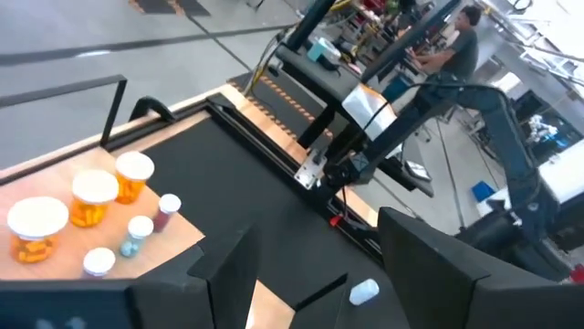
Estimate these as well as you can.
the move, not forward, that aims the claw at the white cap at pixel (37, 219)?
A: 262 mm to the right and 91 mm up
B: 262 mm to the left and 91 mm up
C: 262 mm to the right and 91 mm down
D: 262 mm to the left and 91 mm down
D: 262 mm to the left and 91 mm down
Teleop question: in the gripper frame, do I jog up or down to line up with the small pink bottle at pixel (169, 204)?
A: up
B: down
B: down
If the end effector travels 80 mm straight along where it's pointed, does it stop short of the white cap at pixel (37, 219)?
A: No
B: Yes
B: Yes
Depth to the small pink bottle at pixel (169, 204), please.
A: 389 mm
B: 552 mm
A: 389 mm
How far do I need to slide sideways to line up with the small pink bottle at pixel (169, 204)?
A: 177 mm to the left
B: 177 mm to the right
A: 177 mm to the left
